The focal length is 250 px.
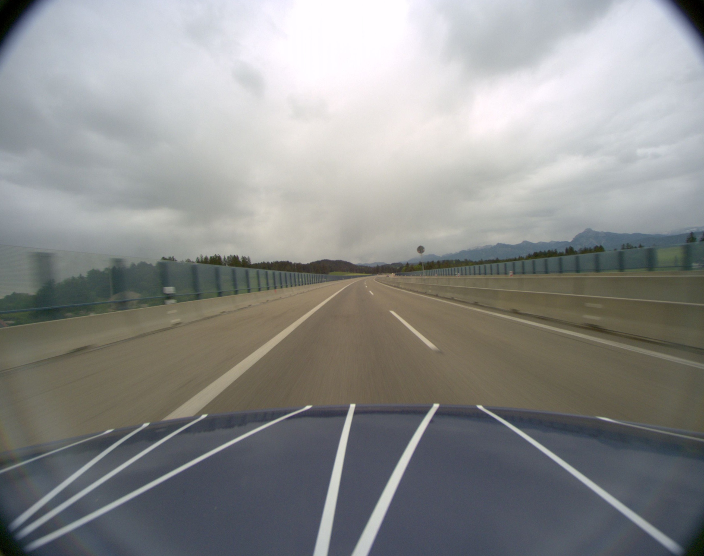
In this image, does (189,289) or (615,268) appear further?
(615,268)

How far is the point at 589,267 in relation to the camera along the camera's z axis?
76.3 ft

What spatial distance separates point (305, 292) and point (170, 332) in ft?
69.4

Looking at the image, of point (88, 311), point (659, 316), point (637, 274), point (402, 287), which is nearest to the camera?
point (659, 316)

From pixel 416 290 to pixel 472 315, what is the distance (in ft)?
50.8

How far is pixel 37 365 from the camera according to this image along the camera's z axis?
4882mm

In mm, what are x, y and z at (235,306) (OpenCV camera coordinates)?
(-6319, 1360, 13292)

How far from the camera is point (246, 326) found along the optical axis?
8.98 m

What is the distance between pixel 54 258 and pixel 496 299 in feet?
49.0

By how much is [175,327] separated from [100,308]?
6.64 ft

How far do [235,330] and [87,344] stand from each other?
339cm

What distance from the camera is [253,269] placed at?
19.4 m

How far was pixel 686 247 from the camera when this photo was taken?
16390mm

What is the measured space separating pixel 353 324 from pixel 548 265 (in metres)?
30.0

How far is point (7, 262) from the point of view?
576 centimetres

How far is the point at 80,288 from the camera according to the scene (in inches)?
284

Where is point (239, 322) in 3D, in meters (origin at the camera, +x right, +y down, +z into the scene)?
(-4.59, 1.68, 9.93)

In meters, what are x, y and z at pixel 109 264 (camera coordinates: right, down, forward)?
(-7.96, -0.53, 8.07)

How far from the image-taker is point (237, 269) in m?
16.9

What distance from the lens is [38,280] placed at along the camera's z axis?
20.5ft

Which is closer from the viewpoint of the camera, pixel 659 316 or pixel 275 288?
pixel 659 316

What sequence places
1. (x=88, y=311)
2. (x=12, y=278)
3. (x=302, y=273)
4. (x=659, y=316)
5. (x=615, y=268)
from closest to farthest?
(x=659, y=316), (x=12, y=278), (x=88, y=311), (x=615, y=268), (x=302, y=273)
